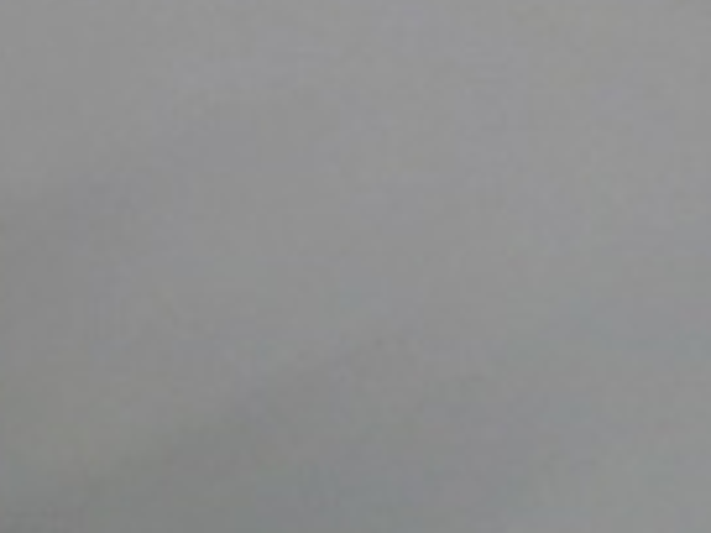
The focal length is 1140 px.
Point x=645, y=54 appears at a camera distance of 11.5 inches.
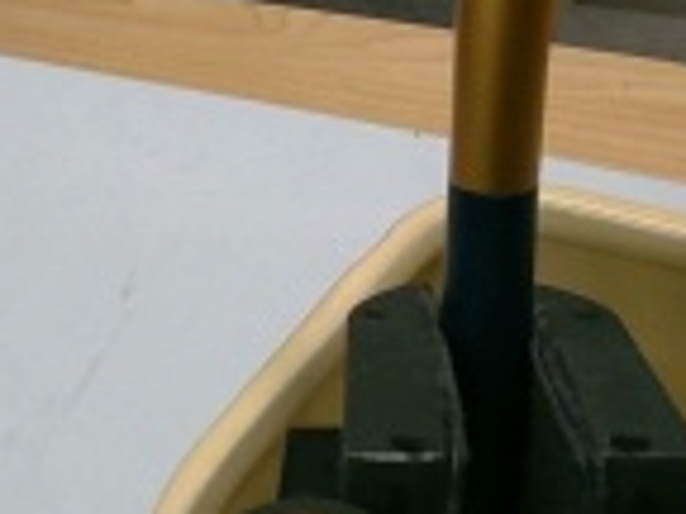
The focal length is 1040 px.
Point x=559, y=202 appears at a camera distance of 5.2 inches.
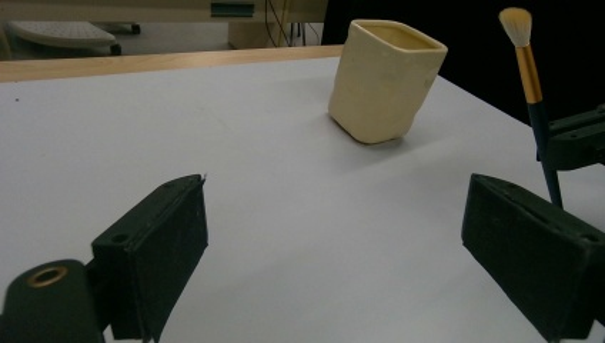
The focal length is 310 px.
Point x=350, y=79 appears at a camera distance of 12.4 inches.
